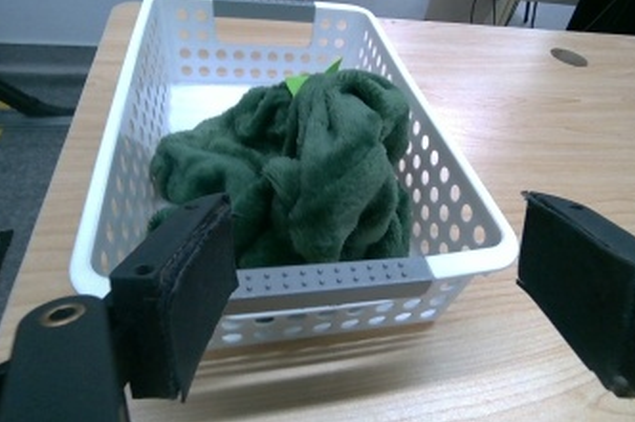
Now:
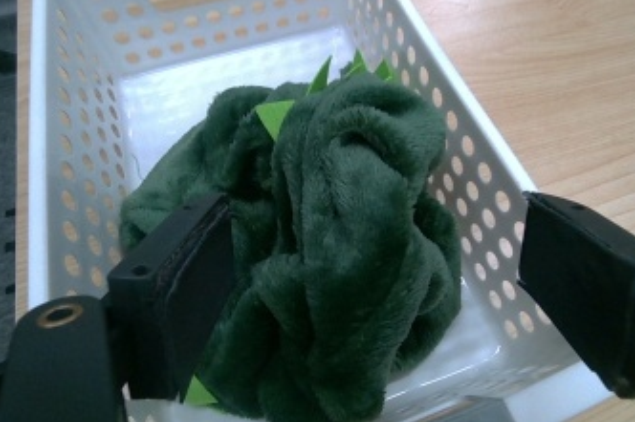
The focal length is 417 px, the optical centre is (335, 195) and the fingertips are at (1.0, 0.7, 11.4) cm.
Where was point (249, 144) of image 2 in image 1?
[275, 99]
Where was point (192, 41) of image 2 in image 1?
[234, 69]
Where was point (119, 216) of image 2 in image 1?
[153, 154]
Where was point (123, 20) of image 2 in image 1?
[191, 40]
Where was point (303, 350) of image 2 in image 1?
[290, 207]
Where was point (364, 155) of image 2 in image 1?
[354, 99]
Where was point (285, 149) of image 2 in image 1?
[302, 97]
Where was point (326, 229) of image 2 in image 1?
[322, 130]
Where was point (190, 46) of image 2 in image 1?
[231, 73]
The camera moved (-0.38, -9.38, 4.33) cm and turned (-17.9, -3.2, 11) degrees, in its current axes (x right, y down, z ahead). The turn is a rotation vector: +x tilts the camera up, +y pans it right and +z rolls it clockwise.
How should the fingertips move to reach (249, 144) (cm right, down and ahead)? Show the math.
Same point in image 1: (275, 99)
Lens distortion: small
Without the rotation = (275, 99) rotated by (17.9, 3.2, -11) degrees = (260, -38)
Disparity in y = -38 − 144 = -182 px
Pixels from centre = -38 − 195 = -233 px
Depth = (focal length × move down − pixels from centre × move ahead) ÷ disparity = (417 × (-9.38) − (-233) × 4.33) ÷ (-182) = (-3911.46 − (-1008.89)) ÷ (-182) = -2902.57 ÷ (-182) = 15.9 cm
Right of the camera = (x − centre x) × depth ÷ focal length = (249 − 335) × 15.9 ÷ 417 = -3.3 cm
Down from the camera = (y − centre y) × depth ÷ focal length = (144 − 195) × 15.9 ÷ 417 = -1.9 cm
From the fingertips = (right, down, depth) − fingertips = (-3.3, -1.9, 15.9) − (1.0, 0.7, 11.4) = (-4.3, -2.6, 4.5) cm
Between the fingers? no
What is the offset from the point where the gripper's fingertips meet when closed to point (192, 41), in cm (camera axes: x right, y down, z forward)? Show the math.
Same point in image 1: (234, 69)
Lens distortion: small
Without the rotation = (234, 69) rotated by (17.9, 3.2, -11) degrees = (206, -65)
Disparity in y = -65 − 41 = -106 px
Pixels from centre = -65 − 195 = -260 px
Depth = (focal length × move down − pixels from centre × move ahead) ÷ disparity = (417 × (-9.38) − (-260) × 4.33) ÷ (-106) = (-3911.46 − (-1125.8)) ÷ (-106) = -2785.66 ÷ (-106) = 26.3 cm
Right of the camera ≈ -9.1 cm
Down from the camera ≈ -9.8 cm
From the fingertips = (right, down, depth) − fingertips = (-9.1, -9.8, 26.3) − (1.0, 0.7, 11.4) = (-10.1, -10.5, 14.9) cm
Between the fingers? no
